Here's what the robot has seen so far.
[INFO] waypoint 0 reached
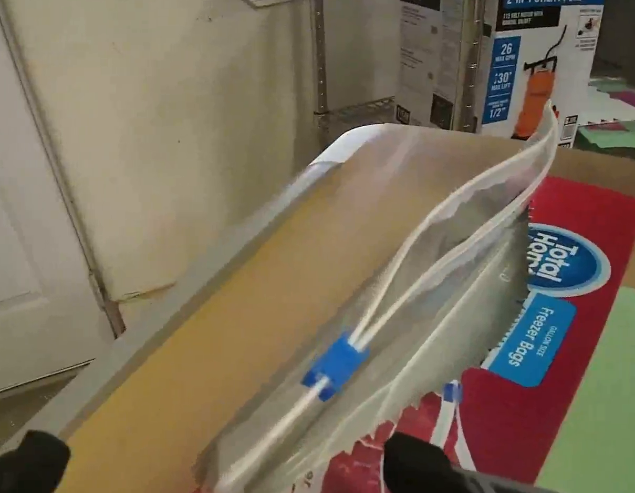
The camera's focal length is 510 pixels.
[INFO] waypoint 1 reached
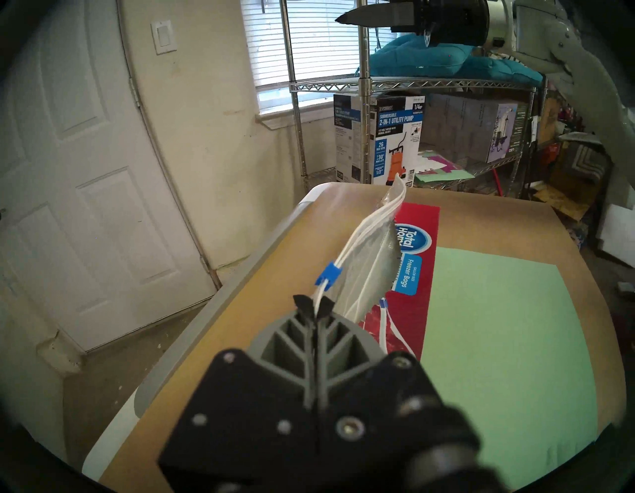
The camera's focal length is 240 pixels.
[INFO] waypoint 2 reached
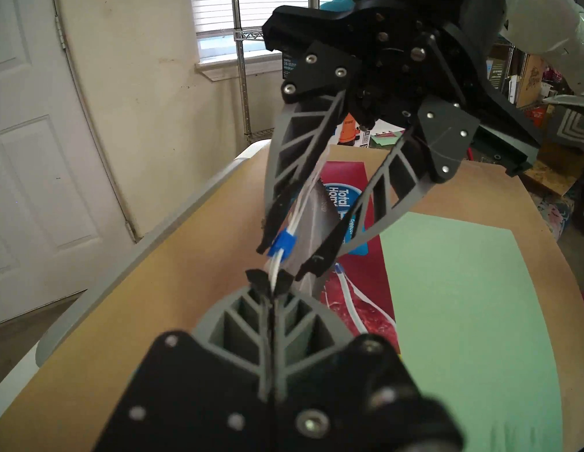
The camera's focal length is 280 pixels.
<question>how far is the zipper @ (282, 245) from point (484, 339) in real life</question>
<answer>20.7 cm.</answer>
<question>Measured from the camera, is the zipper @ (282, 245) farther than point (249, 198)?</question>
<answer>Nope.</answer>
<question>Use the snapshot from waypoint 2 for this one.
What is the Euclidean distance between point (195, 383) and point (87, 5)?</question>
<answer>106.9 cm.</answer>
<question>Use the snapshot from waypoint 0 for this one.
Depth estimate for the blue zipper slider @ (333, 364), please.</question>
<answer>11.3 cm.</answer>
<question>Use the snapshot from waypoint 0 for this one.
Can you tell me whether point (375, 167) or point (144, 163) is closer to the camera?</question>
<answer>Point (375, 167).</answer>
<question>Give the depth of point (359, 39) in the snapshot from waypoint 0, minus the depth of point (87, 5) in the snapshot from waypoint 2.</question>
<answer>49.5 cm.</answer>
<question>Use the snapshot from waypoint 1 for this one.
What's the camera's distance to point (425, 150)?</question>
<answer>120.1 cm.</answer>
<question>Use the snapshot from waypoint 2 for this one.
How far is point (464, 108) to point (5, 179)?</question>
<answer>126.1 cm.</answer>
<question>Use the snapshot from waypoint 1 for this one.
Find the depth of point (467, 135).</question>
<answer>110.3 cm.</answer>
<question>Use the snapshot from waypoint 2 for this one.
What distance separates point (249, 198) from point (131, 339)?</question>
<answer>23.3 cm.</answer>
